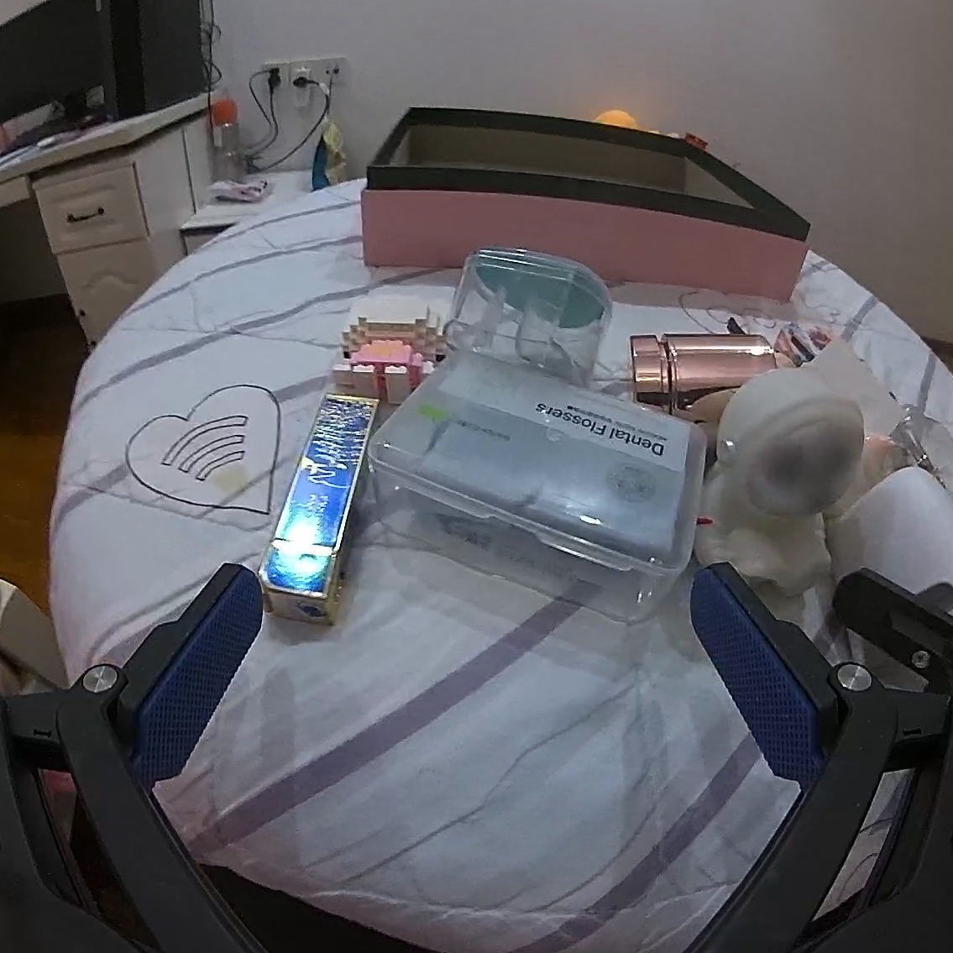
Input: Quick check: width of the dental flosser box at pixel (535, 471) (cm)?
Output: Around 5.9 cm, I'd say.
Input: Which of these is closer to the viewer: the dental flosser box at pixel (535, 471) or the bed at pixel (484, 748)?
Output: Looks like the bed.
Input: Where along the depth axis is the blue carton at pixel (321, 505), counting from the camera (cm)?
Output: Looks like 13.8 cm.
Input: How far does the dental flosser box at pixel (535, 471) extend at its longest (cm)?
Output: 8.7 cm or so.
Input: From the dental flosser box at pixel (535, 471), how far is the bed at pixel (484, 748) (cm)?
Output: About 7.0 cm apart.
